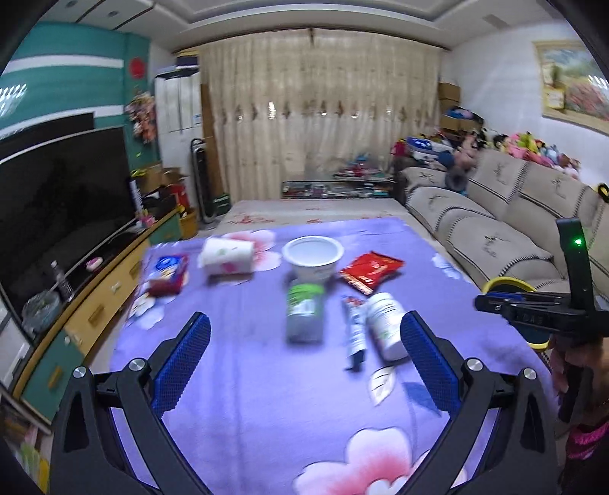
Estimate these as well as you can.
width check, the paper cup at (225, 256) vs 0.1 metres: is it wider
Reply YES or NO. NO
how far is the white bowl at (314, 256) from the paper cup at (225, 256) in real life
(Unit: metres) Just about 0.152 metres.
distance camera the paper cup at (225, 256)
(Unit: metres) Its depth is about 0.378 metres.
